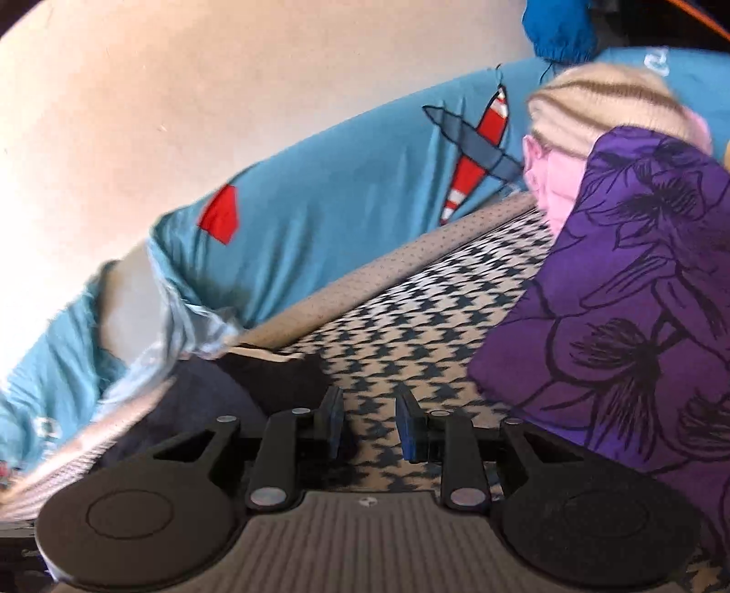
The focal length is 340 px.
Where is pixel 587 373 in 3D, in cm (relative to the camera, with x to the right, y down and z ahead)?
(9.6, 2.5, 12.4)

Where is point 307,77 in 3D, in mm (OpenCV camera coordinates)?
(-78, -309, 355)

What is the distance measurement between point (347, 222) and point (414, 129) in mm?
136

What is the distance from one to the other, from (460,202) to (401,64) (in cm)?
22.4

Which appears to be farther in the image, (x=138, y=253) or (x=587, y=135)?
(x=138, y=253)

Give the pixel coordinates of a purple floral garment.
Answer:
(616,297)

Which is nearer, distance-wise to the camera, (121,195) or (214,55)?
(214,55)

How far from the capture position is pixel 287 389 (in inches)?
8.86

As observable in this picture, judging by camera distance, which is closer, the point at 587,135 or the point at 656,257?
the point at 656,257

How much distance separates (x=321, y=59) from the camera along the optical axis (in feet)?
1.142

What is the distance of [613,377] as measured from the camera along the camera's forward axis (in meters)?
0.113

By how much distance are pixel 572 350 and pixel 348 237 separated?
10.44 inches

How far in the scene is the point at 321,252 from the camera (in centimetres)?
35.3

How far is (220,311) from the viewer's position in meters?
0.338

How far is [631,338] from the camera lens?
114mm

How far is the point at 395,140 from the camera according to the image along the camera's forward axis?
0.342 m

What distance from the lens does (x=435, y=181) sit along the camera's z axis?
1.149 feet

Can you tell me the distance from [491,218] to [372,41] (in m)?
0.296

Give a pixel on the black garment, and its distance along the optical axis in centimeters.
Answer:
(274, 379), 23.6 centimeters
